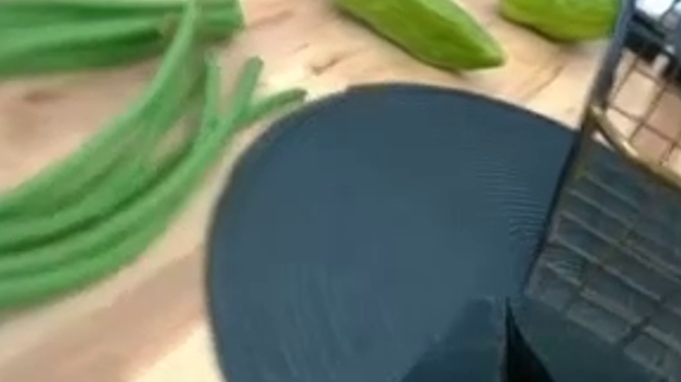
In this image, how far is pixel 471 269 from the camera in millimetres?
365

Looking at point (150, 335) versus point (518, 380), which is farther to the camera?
point (150, 335)

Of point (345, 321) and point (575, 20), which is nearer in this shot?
point (345, 321)

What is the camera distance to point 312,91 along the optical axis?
0.436 m

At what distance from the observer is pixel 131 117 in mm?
331

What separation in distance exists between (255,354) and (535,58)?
406mm

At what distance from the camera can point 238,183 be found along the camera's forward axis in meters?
0.352

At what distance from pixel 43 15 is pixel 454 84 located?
25.9 centimetres

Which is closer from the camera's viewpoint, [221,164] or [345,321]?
[345,321]

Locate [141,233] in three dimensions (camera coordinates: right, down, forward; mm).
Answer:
(-75, 16, 303)

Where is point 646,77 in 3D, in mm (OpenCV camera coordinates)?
(277, -103, 670)

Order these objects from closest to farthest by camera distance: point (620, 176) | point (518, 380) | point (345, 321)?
point (518, 380) → point (345, 321) → point (620, 176)

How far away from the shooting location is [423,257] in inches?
14.12

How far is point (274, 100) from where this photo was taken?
408 mm

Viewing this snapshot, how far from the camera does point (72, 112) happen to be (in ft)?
1.144

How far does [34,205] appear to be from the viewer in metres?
0.289

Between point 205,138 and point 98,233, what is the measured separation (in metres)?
0.077

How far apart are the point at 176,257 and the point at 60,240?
1.65 inches

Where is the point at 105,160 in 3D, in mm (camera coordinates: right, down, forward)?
(-92, -12, 318)

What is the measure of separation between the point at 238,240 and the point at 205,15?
14.9 cm

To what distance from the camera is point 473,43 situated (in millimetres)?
504

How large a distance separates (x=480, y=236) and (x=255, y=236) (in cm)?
12.3

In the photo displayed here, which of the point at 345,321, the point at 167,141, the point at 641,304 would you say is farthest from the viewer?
the point at 641,304
